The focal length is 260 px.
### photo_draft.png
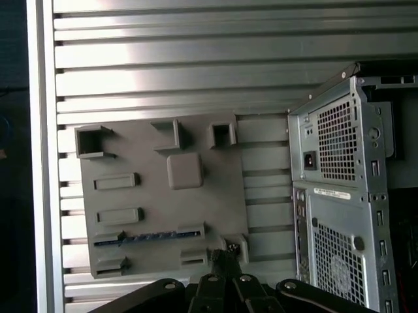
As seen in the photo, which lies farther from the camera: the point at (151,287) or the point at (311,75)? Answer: The point at (311,75).
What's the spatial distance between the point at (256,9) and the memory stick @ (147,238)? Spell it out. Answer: Thirty-five centimetres.
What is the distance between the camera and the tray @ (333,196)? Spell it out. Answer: Twenty-four centimetres.
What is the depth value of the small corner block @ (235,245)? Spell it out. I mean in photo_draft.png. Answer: Thirty-four centimetres.
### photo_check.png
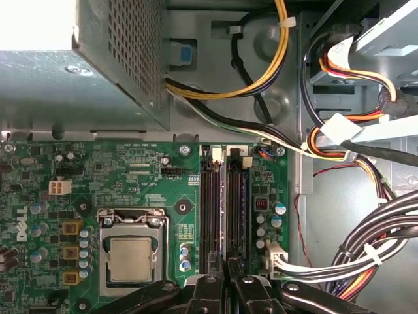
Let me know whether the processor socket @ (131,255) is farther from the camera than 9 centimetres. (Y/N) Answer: Y.
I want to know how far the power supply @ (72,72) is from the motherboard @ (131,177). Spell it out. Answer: Thirteen centimetres.
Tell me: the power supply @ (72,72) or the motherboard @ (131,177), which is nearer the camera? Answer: The power supply.
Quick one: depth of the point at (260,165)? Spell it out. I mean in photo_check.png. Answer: Twenty centimetres.
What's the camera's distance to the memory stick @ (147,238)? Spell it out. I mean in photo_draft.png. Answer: Thirty-three centimetres.
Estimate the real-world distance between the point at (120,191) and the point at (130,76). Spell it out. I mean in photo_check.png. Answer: Twelve centimetres.
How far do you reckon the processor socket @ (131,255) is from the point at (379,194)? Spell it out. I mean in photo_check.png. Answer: Seventeen centimetres.
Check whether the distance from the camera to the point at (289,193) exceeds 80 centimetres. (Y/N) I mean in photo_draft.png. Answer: N.
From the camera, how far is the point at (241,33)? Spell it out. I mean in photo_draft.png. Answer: Thirty-seven centimetres.
